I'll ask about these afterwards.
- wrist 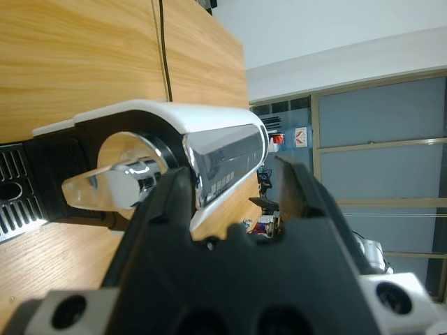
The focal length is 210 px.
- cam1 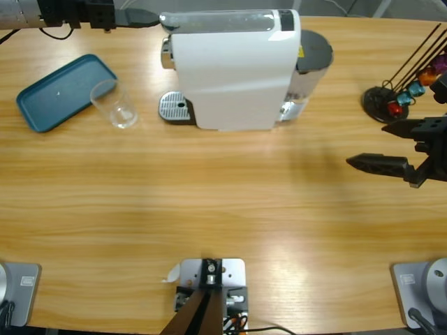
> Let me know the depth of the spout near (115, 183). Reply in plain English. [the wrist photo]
The depth at the spout near (115, 183) is 12 centimeters.
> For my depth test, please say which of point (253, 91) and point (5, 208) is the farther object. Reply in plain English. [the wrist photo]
Between point (253, 91) and point (5, 208), the object deeper in the scene is point (253, 91).
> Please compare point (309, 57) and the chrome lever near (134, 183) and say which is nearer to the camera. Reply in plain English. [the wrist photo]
Weighing point (309, 57) against the chrome lever near (134, 183) for camera distance, the nearer is the chrome lever near (134, 183).
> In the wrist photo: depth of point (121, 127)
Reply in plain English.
The z-distance from the camera to point (121, 127) is 15 centimeters.
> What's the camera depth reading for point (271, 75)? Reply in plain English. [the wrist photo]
Along the camera's viewing axis, point (271, 75) is 224 centimeters out.
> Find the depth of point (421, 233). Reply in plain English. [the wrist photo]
Point (421, 233) lies at roughly 222 centimeters from the camera.
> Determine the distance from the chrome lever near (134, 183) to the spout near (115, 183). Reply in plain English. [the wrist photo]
The estimated distance from the spout near (115, 183) to the chrome lever near (134, 183) is 1 centimeter.
